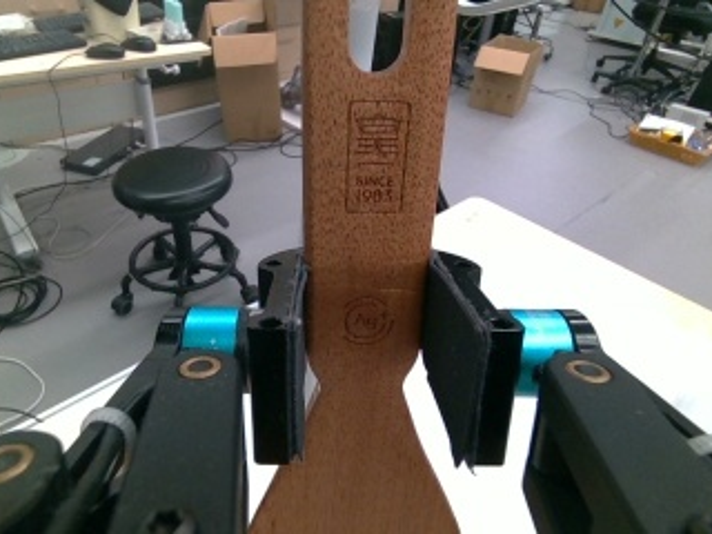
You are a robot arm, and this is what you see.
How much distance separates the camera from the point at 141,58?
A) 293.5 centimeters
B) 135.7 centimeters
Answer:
B)
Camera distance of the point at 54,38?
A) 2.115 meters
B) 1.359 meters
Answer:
B)
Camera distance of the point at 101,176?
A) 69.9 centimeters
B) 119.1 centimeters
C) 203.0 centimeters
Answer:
C)
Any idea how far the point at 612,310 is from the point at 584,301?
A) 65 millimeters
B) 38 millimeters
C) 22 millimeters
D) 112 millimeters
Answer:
B)
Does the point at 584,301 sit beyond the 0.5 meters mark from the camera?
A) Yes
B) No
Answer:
A)
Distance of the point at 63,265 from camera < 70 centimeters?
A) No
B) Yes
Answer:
A)
